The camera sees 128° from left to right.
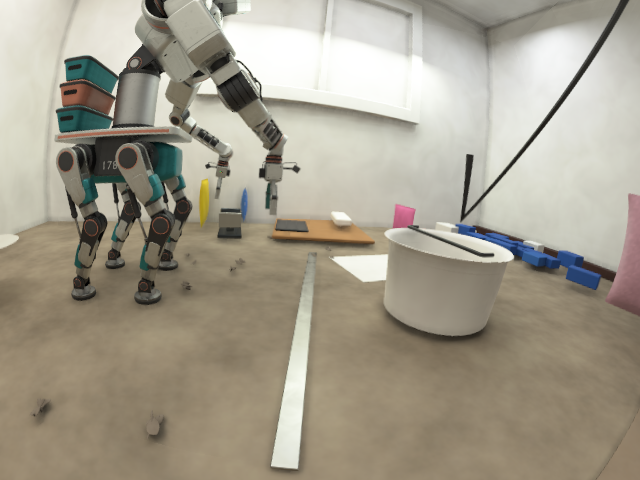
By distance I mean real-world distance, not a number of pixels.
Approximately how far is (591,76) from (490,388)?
2.745 meters

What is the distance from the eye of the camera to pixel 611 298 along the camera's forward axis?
69.0cm

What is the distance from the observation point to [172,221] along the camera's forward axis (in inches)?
30.54

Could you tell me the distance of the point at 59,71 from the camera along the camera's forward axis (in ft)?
4.659

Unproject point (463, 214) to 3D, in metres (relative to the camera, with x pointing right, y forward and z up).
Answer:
(0.459, 0.836, 0.081)

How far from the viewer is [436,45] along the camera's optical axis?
90.93 inches

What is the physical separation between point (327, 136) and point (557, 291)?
78.82 inches

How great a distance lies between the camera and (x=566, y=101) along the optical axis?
169.9 cm

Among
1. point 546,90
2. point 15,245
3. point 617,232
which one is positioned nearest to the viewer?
point 15,245

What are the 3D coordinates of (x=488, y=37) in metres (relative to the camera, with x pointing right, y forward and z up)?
(2.032, 2.427, 2.442)

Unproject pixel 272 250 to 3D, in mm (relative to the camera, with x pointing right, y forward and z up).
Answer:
(-259, 1549, -57)

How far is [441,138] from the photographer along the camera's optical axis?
2570 mm

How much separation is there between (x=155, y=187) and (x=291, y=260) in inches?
31.83

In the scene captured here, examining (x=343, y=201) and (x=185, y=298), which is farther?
(x=343, y=201)

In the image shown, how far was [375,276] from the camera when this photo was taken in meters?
1.267

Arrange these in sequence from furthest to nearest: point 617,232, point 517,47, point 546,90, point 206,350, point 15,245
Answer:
point 517,47
point 546,90
point 617,232
point 15,245
point 206,350

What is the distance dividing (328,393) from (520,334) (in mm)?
702

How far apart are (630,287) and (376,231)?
1.915 m

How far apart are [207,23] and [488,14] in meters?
3.341

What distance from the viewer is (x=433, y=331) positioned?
0.760m

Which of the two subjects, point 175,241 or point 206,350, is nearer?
point 206,350

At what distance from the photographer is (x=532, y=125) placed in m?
2.133

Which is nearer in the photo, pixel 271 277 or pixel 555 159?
pixel 271 277
